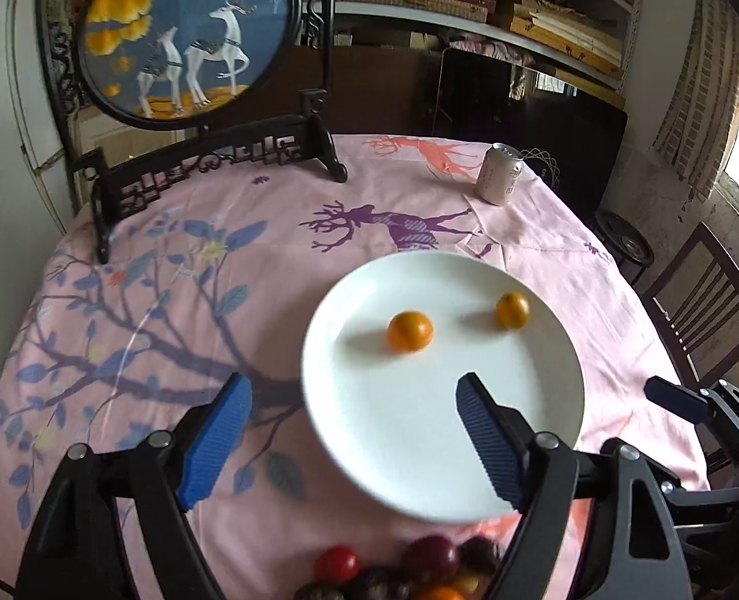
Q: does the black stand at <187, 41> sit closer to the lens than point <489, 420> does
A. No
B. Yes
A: A
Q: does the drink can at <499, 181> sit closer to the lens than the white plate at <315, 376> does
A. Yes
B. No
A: B
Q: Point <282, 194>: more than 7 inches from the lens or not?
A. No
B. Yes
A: B
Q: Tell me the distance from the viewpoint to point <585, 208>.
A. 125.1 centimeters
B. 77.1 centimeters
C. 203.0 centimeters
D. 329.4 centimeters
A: A
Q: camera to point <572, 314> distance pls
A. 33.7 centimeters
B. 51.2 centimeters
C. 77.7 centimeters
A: A
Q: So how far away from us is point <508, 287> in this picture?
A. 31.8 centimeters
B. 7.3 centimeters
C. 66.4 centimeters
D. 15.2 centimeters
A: A
